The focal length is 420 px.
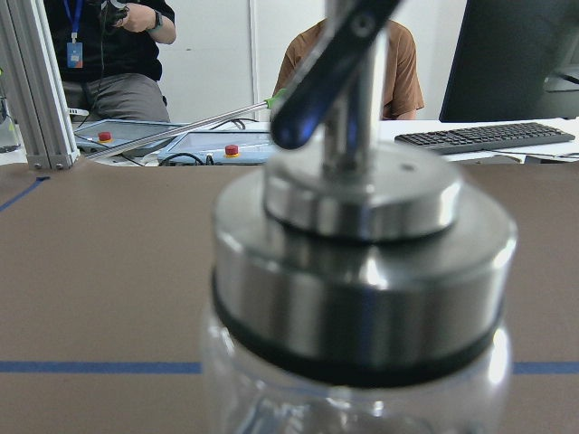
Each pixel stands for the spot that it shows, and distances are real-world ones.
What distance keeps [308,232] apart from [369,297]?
2.00 inches

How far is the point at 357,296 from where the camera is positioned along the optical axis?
20.6 cm

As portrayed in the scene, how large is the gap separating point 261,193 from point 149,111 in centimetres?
125.8

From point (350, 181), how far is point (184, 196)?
1.130 feet

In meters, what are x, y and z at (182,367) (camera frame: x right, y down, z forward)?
(-0.073, 0.103, 0.282)

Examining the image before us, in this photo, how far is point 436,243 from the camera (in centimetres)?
26.0

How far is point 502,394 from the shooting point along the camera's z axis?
260 millimetres

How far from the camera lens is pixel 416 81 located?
1.482 meters

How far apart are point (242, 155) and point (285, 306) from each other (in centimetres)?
71.4

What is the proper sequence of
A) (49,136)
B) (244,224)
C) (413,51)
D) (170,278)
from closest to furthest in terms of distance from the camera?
1. (244,224)
2. (170,278)
3. (49,136)
4. (413,51)

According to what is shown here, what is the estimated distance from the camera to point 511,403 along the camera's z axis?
0.254 m

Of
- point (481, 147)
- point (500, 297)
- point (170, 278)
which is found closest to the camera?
point (500, 297)

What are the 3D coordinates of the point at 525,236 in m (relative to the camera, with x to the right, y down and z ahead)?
(0.246, 0.022, 0.438)

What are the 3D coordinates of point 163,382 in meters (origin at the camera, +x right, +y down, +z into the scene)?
(-0.083, 0.108, 0.272)

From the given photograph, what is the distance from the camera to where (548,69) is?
0.703 metres

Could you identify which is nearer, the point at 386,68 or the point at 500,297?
the point at 500,297

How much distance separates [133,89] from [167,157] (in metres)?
0.698

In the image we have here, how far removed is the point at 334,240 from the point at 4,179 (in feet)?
1.862

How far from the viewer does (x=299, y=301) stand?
0.691 ft

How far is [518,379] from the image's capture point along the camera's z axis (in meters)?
0.270

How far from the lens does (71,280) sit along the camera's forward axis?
14.76 inches

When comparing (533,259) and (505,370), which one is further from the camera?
(533,259)
